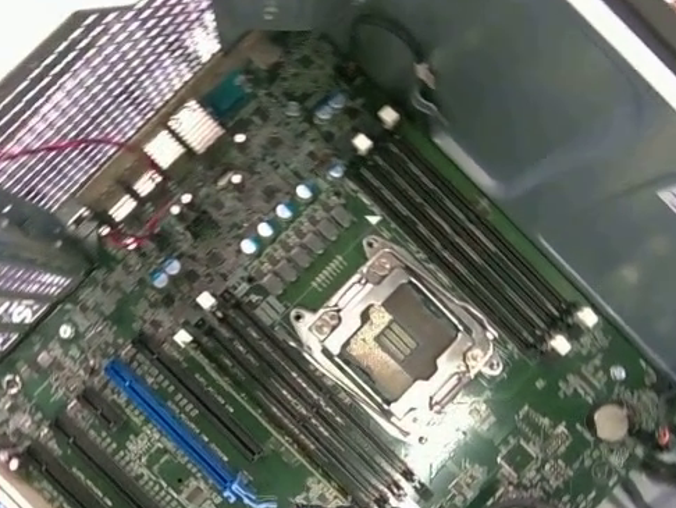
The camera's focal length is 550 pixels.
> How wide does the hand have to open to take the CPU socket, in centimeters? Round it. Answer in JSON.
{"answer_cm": 8}
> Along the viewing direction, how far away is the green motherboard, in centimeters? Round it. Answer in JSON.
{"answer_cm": 29}
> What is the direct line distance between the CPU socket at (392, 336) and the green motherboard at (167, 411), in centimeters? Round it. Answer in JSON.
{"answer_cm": 13}
